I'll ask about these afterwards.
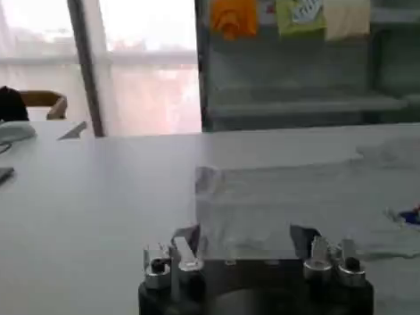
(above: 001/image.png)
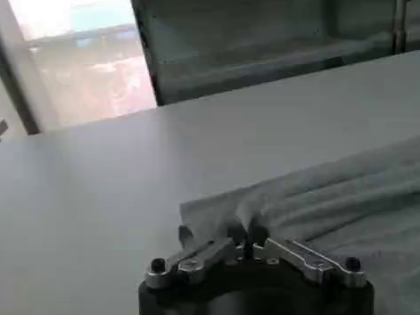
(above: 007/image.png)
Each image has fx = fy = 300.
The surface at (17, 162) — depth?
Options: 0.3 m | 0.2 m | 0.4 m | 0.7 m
0.4 m

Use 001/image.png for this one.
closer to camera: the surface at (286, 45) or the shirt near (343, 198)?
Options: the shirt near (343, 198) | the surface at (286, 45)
the shirt near (343, 198)

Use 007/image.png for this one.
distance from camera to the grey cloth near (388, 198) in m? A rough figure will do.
0.2 m

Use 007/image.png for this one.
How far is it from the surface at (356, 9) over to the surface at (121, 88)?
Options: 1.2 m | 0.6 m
1.2 m

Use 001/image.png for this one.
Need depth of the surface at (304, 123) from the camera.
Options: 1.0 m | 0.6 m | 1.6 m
1.6 m

